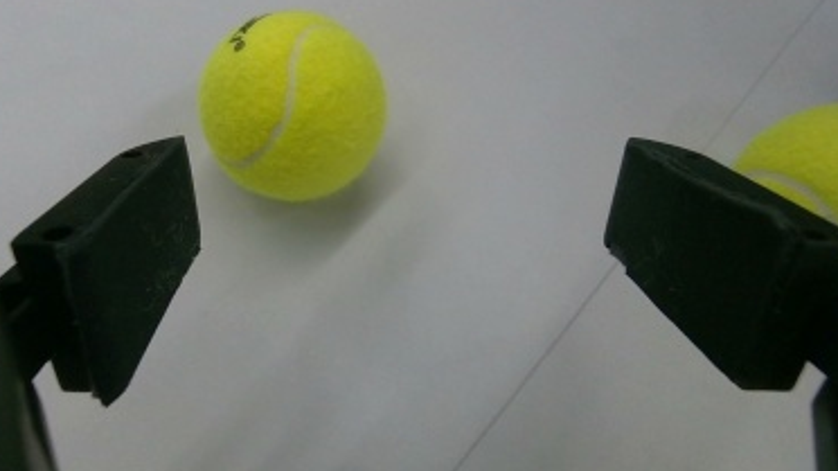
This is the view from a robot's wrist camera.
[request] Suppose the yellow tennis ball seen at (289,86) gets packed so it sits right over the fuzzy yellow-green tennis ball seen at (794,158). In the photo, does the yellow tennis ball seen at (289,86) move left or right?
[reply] right
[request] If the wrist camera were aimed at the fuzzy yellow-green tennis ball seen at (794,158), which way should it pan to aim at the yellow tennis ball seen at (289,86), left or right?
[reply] left
